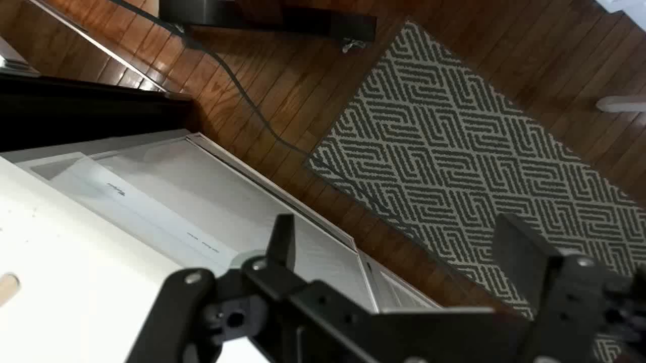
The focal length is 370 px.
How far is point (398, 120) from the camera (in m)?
1.325
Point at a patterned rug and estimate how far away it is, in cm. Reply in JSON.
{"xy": [436, 153], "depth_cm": 135.9}
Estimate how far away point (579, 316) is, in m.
0.085
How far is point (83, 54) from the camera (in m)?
1.235
